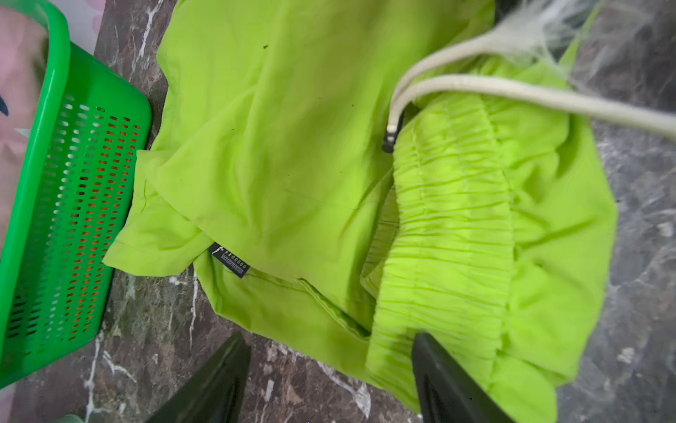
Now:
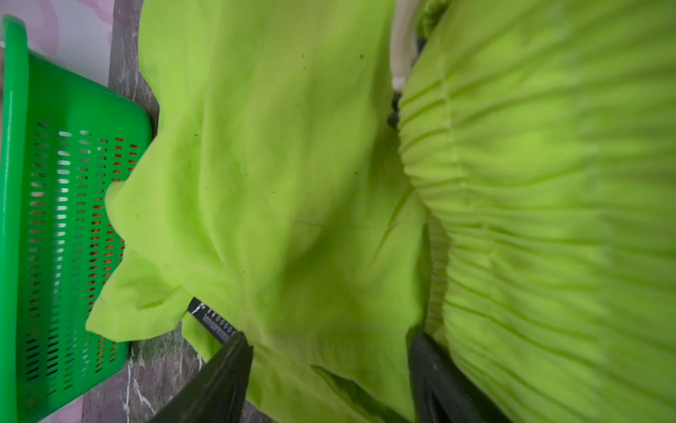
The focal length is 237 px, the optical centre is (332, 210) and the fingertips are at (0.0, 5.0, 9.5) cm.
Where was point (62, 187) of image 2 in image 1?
[71, 154]
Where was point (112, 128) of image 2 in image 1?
[121, 109]
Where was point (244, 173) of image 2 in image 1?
[270, 160]
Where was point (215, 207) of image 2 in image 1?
[251, 180]
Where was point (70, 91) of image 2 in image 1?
[92, 74]
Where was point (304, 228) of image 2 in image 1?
[306, 201]
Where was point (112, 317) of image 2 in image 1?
[132, 256]
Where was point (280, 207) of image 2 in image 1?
[292, 185]
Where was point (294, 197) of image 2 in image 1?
[302, 180]
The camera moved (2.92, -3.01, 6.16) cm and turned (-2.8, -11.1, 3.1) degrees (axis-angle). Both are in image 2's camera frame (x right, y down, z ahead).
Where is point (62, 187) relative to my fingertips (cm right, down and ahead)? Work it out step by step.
In image 1: (71, 154)
Lens distortion: small
With the camera's turn undone = (71, 154) rotated by (2.8, 11.1, -3.1) degrees = (151, 163)
Shift in x = 151 - 62 = 89 px
Pixels from centre = 151 - 332 = -181 px
Depth = (focal length * move right - pixels from centre * move ahead) / shift = (237 * 2.92 - (-181) * 6.16) / 89 = (692.04 - (-1114.96)) / 89 = 1807 / 89 = 20.3 cm
Right of the camera ~ -23.2 cm
Down from the camera ~ -1.8 cm
Offset = (right, down, depth) - fingertips = (-23.2, -1.8, 20.3) - (0.0, 5.0, 9.5) = (-23.2, -6.8, 10.8) cm
If I closed now, would that point be between the fingertips? no
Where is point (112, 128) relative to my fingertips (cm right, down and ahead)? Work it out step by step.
In image 1: (121, 109)
Lens distortion: small
With the camera's turn undone = (121, 109) rotated by (2.8, 11.1, -3.1) degrees = (184, 119)
Shift in x = 184 - 112 = 72 px
Pixels from centre = 184 - 332 = -148 px
Depth = (focal length * move right - pixels from centre * move ahead) / shift = (237 * 2.92 - (-148) * 6.16) / 72 = (692.04 - (-911.68)) / 72 = 1603.72 / 72 = 22.3 cm
Right of the camera ~ -20.8 cm
Down from the camera ~ -7.2 cm
Offset = (right, down, depth) - fingertips = (-20.8, -7.2, 22.3) - (0.0, 5.0, 9.5) = (-20.8, -12.2, 12.8) cm
If I closed now, would that point be between the fingertips? no
